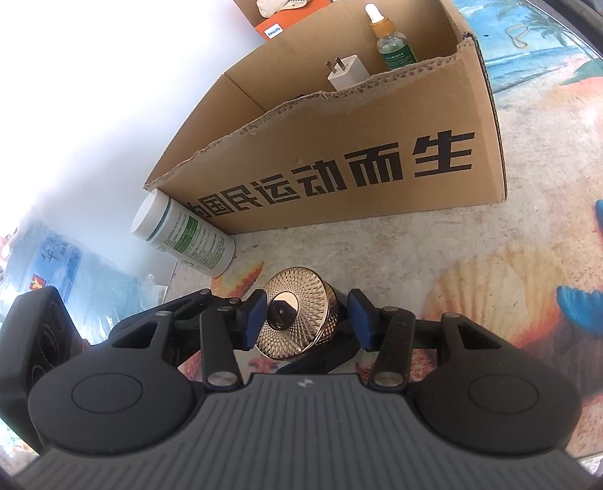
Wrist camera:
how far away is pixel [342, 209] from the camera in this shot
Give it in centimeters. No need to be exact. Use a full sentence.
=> Looking through the camera, pixel [342, 209] is about 20 cm away.
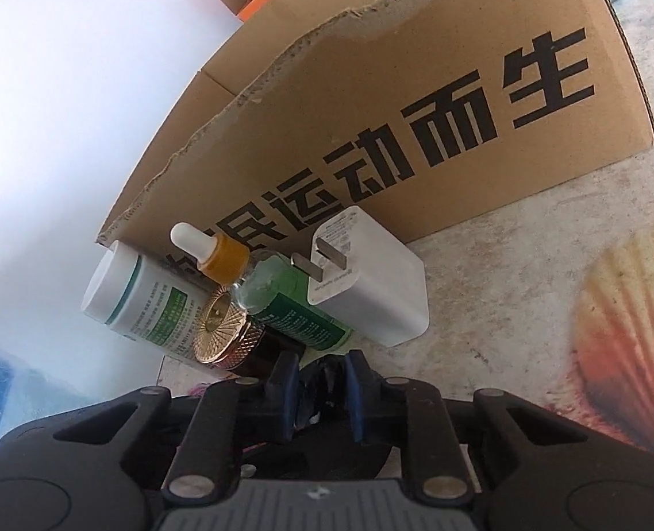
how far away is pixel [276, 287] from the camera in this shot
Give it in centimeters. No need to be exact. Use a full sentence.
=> Looking through the camera, pixel [276, 287] is about 19 cm away.
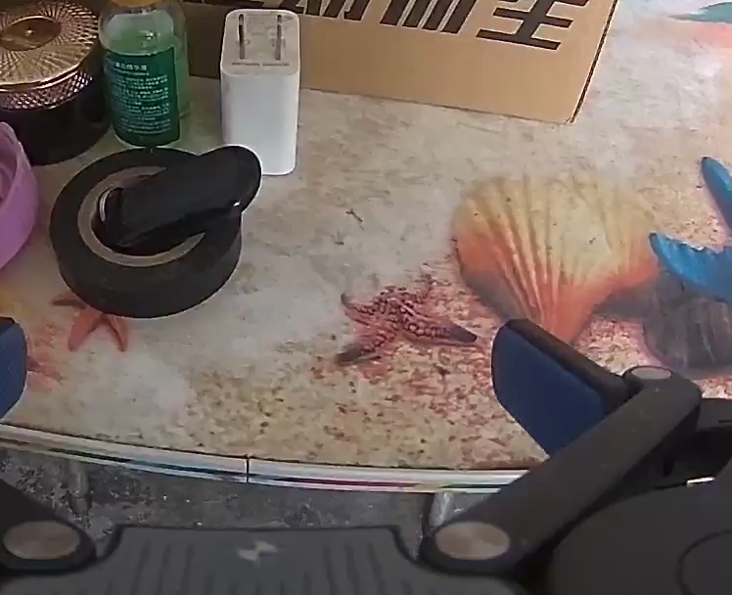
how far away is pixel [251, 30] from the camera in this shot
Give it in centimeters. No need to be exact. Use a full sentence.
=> Looking through the camera, pixel [251, 30] is about 25 cm away.
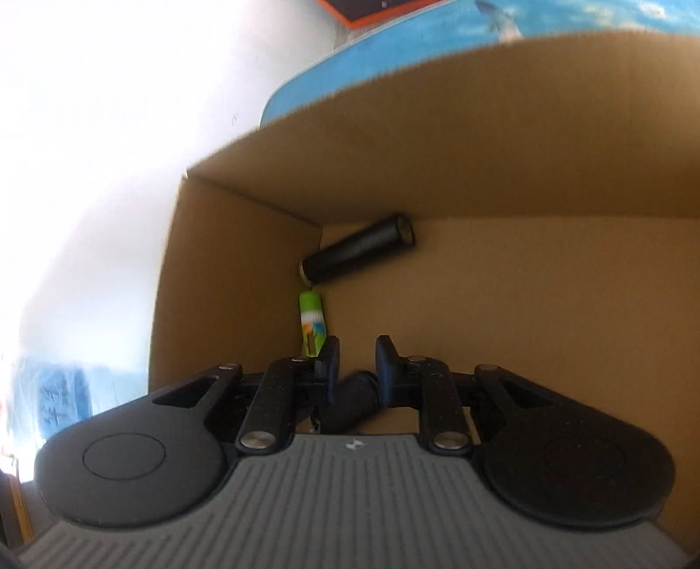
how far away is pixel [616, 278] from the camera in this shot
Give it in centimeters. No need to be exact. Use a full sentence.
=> Looking through the camera, pixel [616, 278] is about 12 cm away.
